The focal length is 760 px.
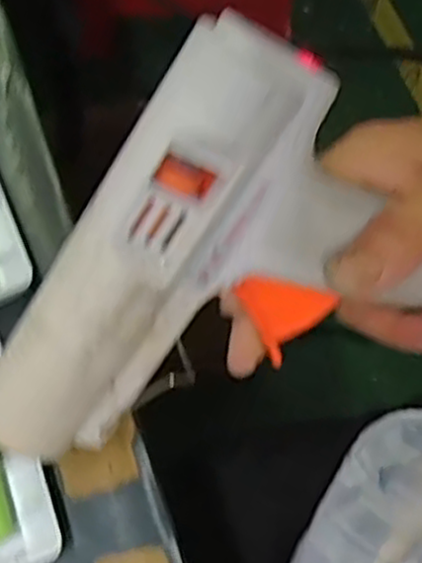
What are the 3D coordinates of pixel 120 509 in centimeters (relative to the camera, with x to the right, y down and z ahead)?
(-3.7, 9.3, 31.9)

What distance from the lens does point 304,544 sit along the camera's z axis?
0.393 meters

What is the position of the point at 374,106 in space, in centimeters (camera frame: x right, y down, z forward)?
(26.4, -28.4, 120.5)

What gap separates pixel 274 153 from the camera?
23.9cm

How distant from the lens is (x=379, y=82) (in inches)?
47.78

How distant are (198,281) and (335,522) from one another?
187 millimetres

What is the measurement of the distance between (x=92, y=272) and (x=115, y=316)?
16mm

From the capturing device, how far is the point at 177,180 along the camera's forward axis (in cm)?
23.9

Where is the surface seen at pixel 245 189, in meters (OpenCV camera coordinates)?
(0.011, -0.030, 0.244)

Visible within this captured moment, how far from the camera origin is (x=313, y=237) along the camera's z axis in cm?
26.2

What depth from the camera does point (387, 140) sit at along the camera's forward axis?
0.900ft

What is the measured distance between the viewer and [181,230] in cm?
24.6

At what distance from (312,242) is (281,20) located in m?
0.909

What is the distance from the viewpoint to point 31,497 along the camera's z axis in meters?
0.318

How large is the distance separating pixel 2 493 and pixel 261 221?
0.158 metres

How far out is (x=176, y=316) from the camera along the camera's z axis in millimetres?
269

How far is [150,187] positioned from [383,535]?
22.5 centimetres
